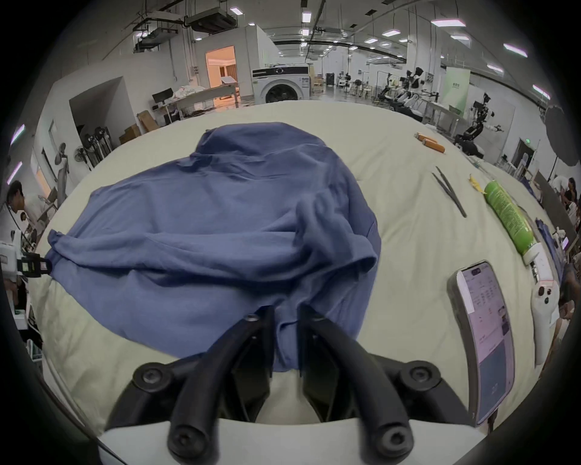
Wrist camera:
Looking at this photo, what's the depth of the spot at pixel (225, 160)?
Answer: Its depth is about 22.1 cm.
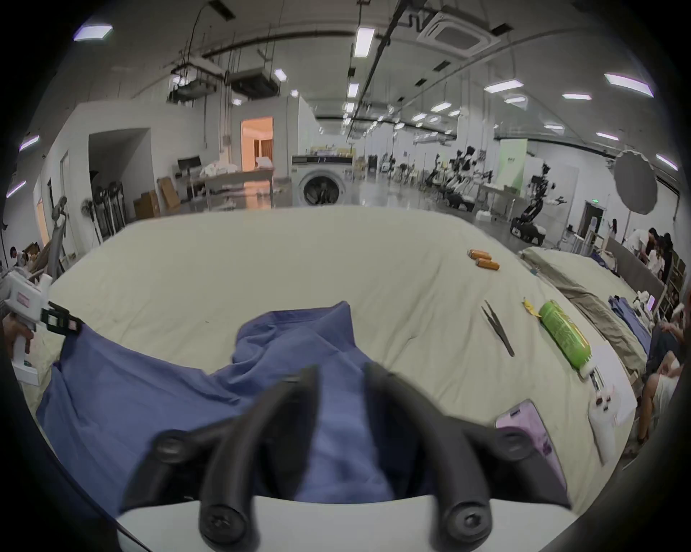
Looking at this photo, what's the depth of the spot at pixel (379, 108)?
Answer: Its depth is about 613.0 cm.
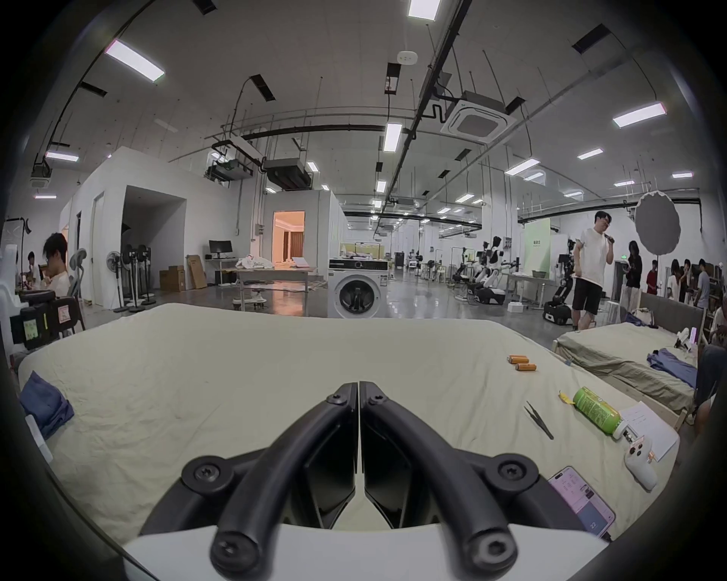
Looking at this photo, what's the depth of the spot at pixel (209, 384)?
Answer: Its depth is about 40.4 cm.
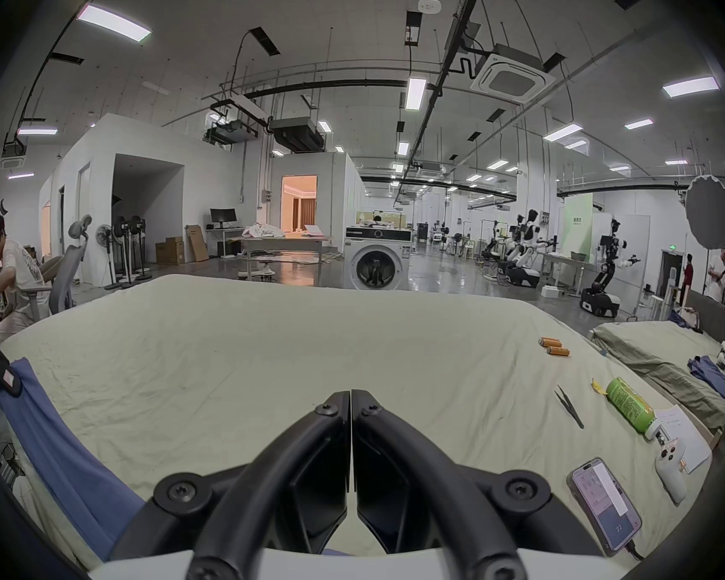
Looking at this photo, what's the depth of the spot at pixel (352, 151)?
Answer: Its depth is about 838.8 cm.
